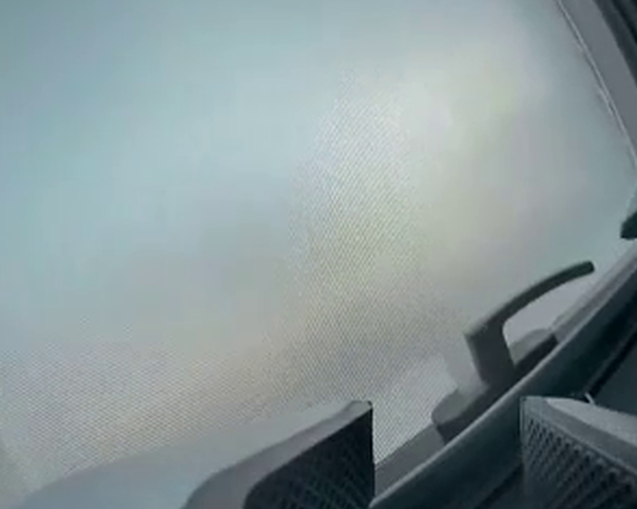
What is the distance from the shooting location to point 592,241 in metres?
0.27

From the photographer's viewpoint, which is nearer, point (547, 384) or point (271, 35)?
point (547, 384)

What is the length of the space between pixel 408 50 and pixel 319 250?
199 millimetres

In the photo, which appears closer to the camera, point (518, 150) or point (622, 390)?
point (622, 390)

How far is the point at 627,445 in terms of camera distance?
4.2 cm

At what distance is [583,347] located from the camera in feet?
0.60

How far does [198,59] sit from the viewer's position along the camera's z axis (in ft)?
0.77

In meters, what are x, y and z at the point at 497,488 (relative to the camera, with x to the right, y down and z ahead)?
(0.095, 0.145, 0.152)

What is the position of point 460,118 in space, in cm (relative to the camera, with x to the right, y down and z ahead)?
(12.1, -12.6, 26.2)

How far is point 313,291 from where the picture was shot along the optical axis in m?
0.23

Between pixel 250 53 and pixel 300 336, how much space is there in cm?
21.1

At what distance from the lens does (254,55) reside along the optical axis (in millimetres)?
240

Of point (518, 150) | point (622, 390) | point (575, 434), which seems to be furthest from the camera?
point (518, 150)

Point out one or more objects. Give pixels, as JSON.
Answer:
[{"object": "bar", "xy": [577, 328]}]

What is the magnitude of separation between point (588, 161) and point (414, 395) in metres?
0.33

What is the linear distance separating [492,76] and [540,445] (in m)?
0.34

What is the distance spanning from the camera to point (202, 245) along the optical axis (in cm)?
22.0

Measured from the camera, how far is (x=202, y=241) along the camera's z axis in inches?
8.69
